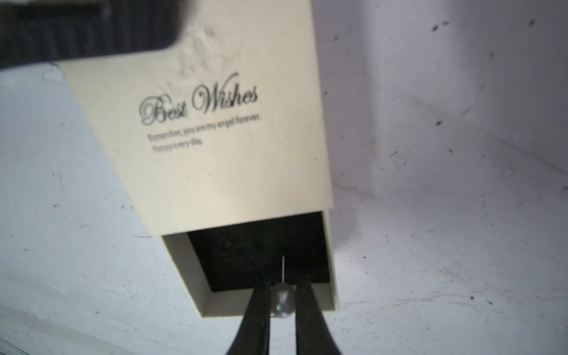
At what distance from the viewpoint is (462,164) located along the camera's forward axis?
101mm

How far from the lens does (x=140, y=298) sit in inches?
6.26

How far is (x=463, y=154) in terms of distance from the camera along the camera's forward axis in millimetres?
99

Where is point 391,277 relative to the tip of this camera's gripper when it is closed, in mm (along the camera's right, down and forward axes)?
(74, 13, 38)

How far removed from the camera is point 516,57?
82 millimetres

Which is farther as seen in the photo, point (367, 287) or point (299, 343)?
point (367, 287)

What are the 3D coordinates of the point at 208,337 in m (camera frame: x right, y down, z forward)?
(-0.063, 0.133, 0.174)

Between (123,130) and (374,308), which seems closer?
(123,130)

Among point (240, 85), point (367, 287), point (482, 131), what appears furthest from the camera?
point (367, 287)

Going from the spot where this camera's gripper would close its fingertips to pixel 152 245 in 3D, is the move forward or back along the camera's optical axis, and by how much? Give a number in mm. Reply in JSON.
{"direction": "forward", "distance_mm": 41}

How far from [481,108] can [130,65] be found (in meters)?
0.140

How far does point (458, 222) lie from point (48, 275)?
291 mm

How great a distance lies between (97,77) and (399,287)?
7.35 inches

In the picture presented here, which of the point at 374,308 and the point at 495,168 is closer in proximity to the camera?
the point at 495,168

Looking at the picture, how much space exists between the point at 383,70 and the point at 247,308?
0.349 feet

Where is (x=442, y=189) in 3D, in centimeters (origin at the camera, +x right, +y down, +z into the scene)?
(8.7, 0.8, 10.7)

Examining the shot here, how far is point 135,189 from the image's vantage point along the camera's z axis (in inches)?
3.05

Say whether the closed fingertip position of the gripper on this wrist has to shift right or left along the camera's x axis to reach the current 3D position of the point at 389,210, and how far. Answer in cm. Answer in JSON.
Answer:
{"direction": "right", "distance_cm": 6.2}

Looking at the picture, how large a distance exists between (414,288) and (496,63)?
0.127m

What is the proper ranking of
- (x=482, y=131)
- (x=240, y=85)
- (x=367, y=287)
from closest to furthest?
(x=240, y=85)
(x=482, y=131)
(x=367, y=287)

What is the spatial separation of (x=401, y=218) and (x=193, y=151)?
0.115 meters

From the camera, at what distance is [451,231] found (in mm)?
117

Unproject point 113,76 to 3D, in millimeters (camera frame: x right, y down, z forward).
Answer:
(-53, -29, 62)

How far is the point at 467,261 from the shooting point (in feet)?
0.407

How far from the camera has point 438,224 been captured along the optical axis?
0.378 ft

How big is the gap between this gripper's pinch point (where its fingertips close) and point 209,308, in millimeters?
47

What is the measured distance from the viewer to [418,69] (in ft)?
0.282
